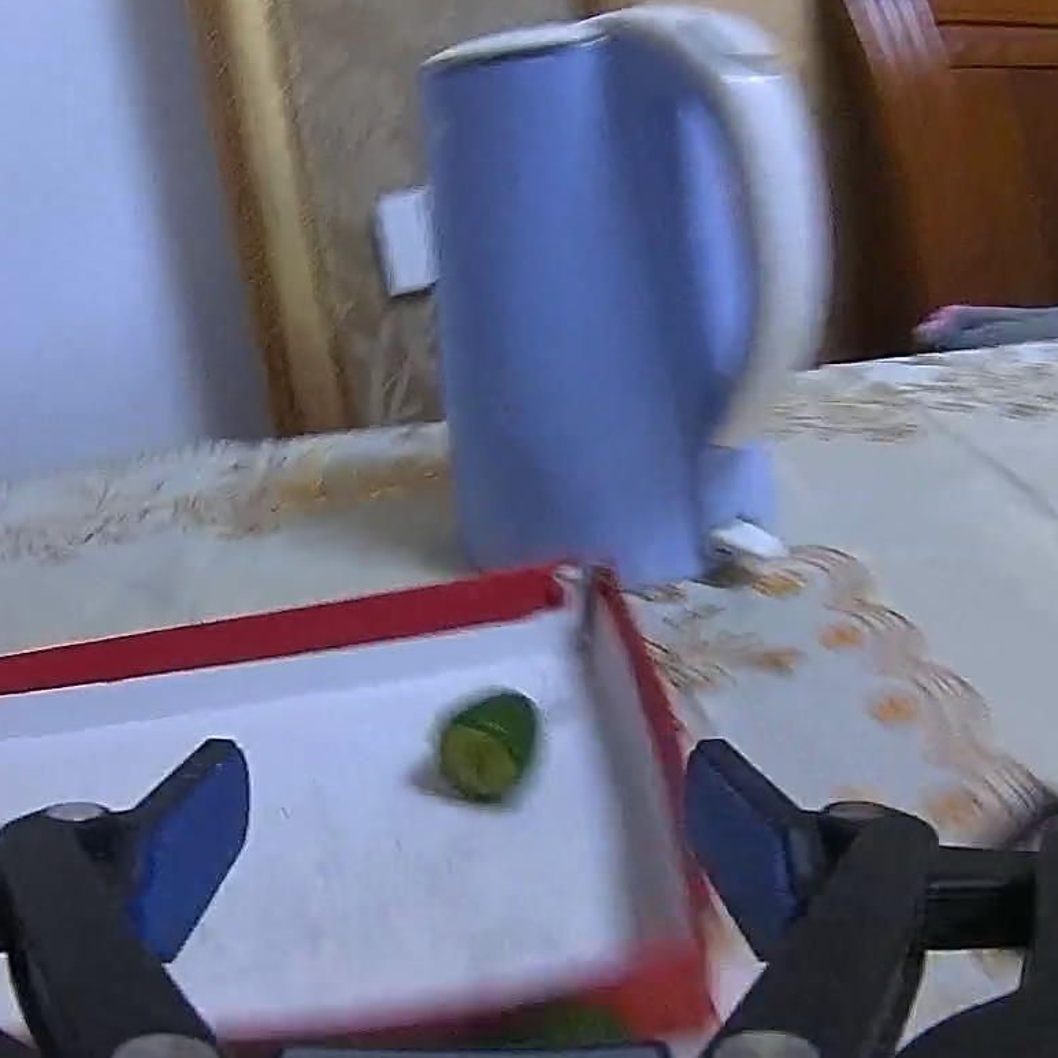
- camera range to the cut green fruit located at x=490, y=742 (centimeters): 29.3
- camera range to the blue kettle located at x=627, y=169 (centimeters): 37.3
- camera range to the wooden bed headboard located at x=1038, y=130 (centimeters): 95.3
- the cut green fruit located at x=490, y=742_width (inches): 1.1
